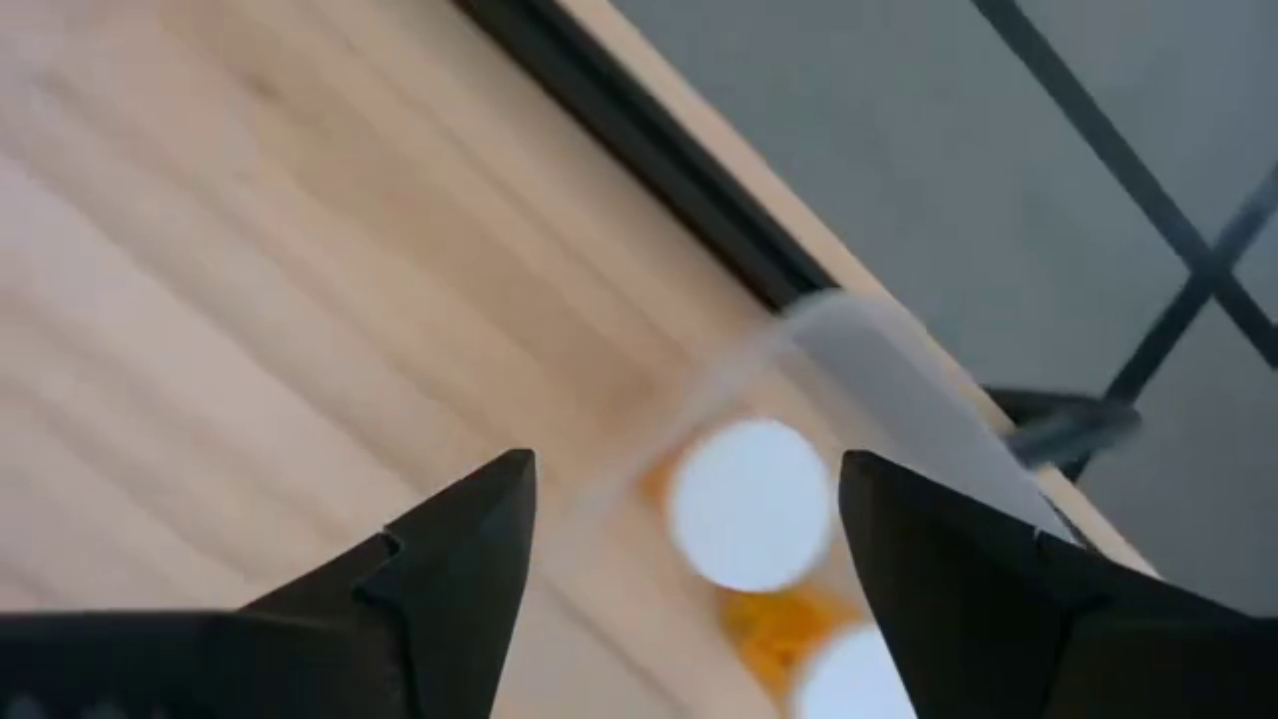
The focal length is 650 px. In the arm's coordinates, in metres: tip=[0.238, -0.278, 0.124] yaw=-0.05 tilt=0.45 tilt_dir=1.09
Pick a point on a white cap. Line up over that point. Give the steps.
White cap: at (751, 492)
Spot straight below the gripper: (596, 428)
Error right in the image ~ 0.032 m
Error up in the image ~ -0.013 m
Image right, in the arm's axes = (cos(yaw), sin(yaw)) = (cos(-0.05), sin(-0.05)) = (0.999, -0.050)
Image up, in the arm's axes = (-sin(yaw), cos(yaw)) = (0.050, 0.999)
Move = error right * image right + error up * image up = 0.032 * (0.999, -0.050) + (-0.013) * (0.050, 0.999) = (0.031, -0.015) m
New position = tip + move = (0.238, -0.278) + (0.031, -0.015) = (0.269, -0.293) m
Length of the move = sqrt(0.031**2 + (-0.015)**2) = 0.034 m
Lined up before moving (within 0.02 m)? 0.034 >= 0.02, so no
